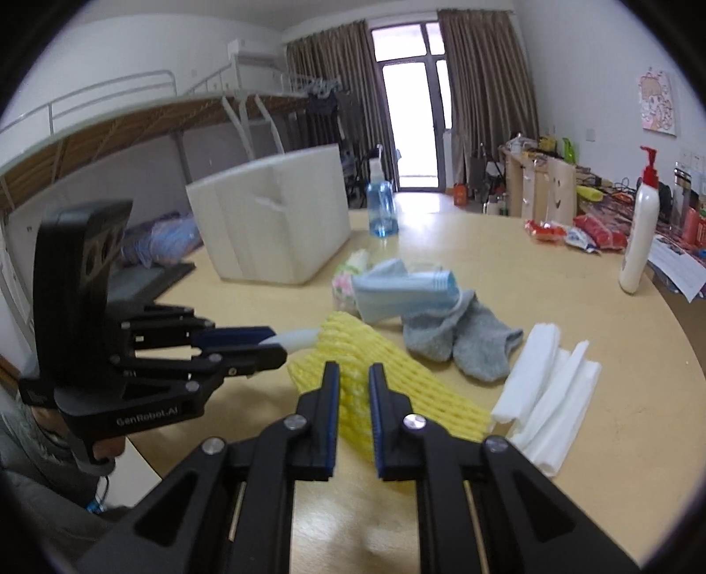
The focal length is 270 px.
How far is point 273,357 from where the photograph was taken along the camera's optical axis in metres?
0.165

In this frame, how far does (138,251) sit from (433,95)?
145.28 inches

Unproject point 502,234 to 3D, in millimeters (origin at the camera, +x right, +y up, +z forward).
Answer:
(249, 111, 396)

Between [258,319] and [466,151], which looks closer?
[258,319]

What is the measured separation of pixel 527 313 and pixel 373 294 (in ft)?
0.527

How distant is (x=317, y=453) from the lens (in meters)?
0.066

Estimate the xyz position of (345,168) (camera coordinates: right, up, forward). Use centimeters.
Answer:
(-10.2, 170.2, 320.1)

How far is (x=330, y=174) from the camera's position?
0.364 metres

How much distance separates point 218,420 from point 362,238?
355 millimetres

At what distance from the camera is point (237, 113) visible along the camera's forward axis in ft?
5.664

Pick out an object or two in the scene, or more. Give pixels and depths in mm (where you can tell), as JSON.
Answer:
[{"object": "yellow foam net", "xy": [388, 366]}, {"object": "tube", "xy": [296, 339], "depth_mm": 177}, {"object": "blue spray bottle", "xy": [382, 207], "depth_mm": 417}, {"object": "white pump bottle", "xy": [640, 238]}]

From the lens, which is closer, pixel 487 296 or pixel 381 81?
pixel 487 296

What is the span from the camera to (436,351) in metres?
0.192

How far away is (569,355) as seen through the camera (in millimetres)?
161

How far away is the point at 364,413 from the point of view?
11.3 cm

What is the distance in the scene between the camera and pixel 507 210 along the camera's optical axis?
2.217 metres

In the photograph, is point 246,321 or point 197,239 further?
point 197,239

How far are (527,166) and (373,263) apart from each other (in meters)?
1.615
